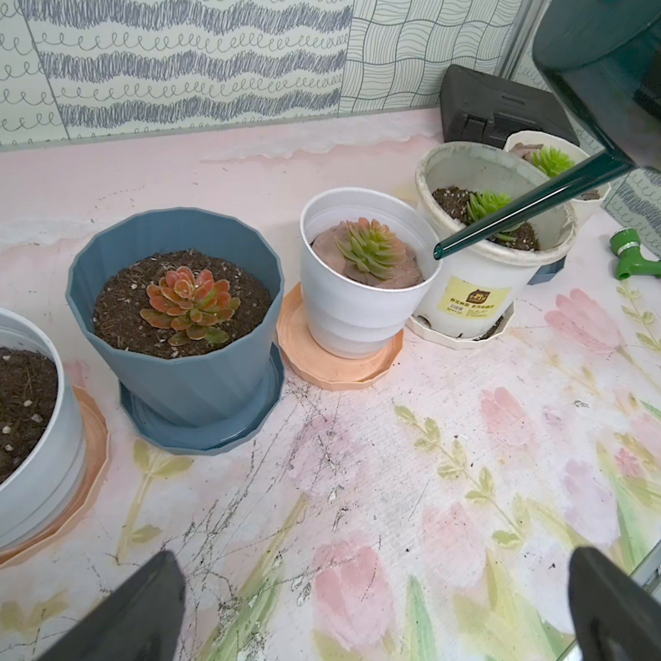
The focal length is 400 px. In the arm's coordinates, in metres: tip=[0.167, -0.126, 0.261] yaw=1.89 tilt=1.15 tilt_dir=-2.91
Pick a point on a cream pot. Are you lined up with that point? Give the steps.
Cream pot: pixel (485, 285)
Spot straight below the gripper: (309, 648)
Error right in the image ≈ 0.137 m
Error up in the image ≈ 0.265 m
Image right, in the arm's axes = (cos(yaw), sin(yaw)) = (cos(1.89), sin(1.89)) = (-0.314, 0.949)
Image up, in the arm's axes = (-sin(yaw), cos(yaw)) = (-0.949, -0.314)
Move = error right × image right + error up × image up = 0.137 × (-0.314, 0.949) + 0.265 × (-0.949, -0.314) = (-0.295, 0.047) m
New position = tip + move = (0.167, -0.126) + (-0.295, 0.047) = (-0.128, -0.079) m
Distance to move = √((-0.295)² + 0.047²) = 0.299 m
Lined up (within 0.02 m)? 0.299 ≥ 0.02, so no
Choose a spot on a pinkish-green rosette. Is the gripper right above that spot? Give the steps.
Pinkish-green rosette: pixel (371, 244)
Spot straight below the gripper: (309, 648)
Error right in the image ≈ 0.020 m
Error up in the image ≈ 0.260 m
Image right, in the arm's axes = (cos(yaw), sin(yaw)) = (cos(1.89), sin(1.89)) = (-0.314, 0.949)
Image up, in the arm's axes = (-sin(yaw), cos(yaw)) = (-0.949, -0.314)
Move = error right × image right + error up × image up = 0.020 × (-0.314, 0.949) + 0.260 × (-0.949, -0.314) = (-0.253, -0.063) m
New position = tip + move = (0.167, -0.126) + (-0.253, -0.063) = (-0.086, -0.189) m
Distance to move = √((-0.253)² + (-0.063)²) = 0.261 m
Lined up (within 0.02 m)? 0.261 ≥ 0.02, so no
